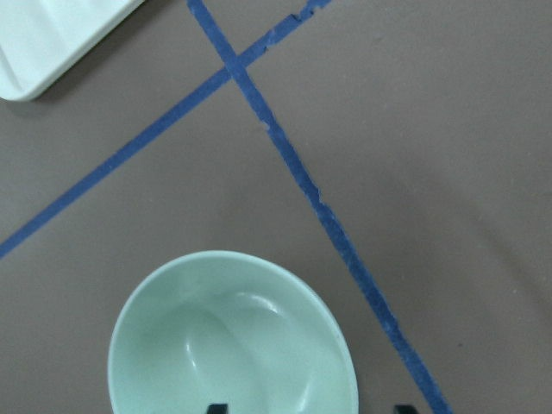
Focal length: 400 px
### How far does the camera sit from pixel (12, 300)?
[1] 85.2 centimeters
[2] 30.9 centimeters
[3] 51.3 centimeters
2

